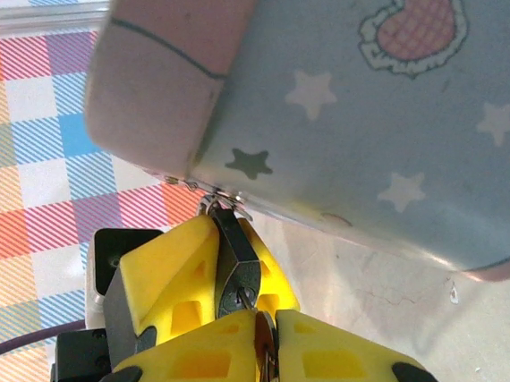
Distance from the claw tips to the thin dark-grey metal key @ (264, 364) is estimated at 2cm.
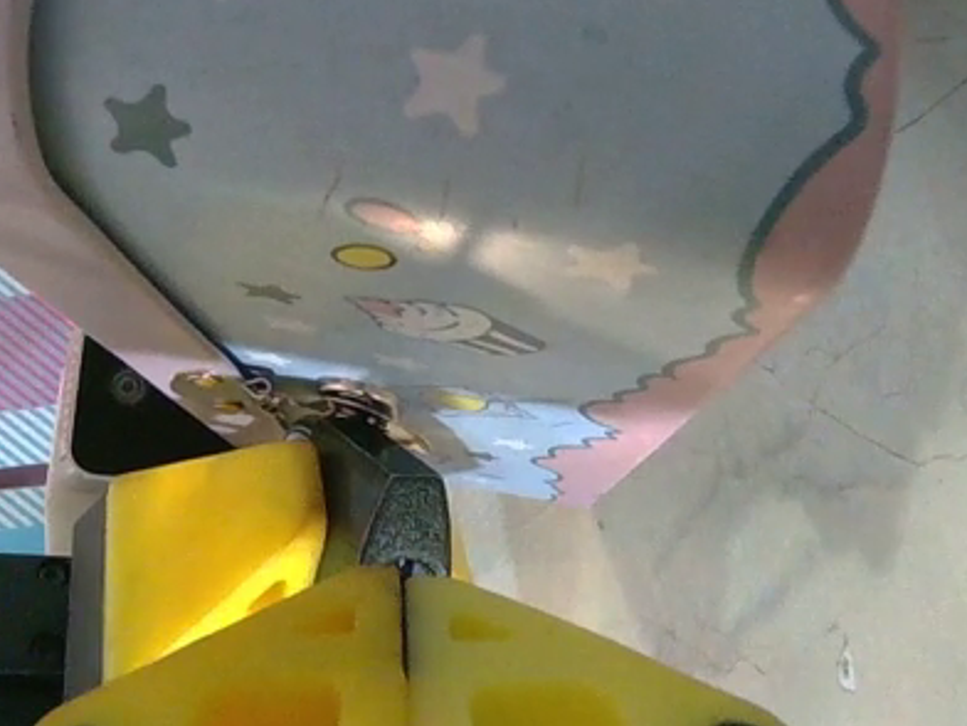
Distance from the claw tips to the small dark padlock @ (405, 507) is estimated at 3cm.
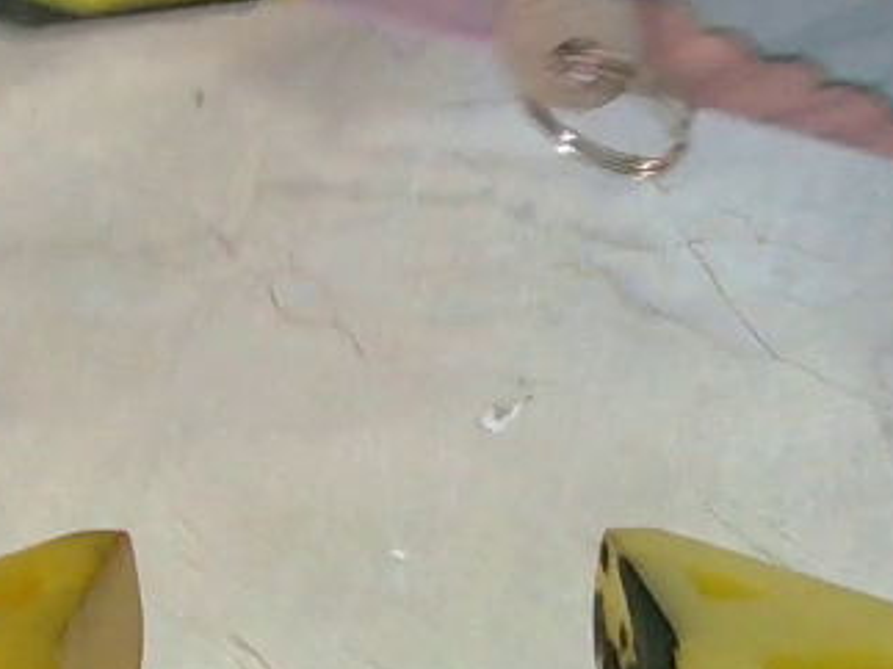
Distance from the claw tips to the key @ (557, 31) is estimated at 6cm.
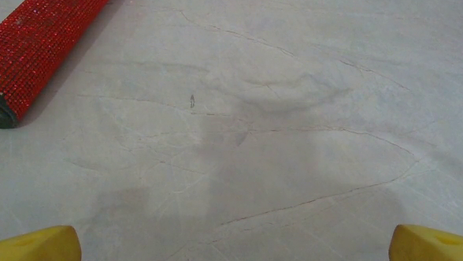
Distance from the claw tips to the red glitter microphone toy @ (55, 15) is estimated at 19cm.
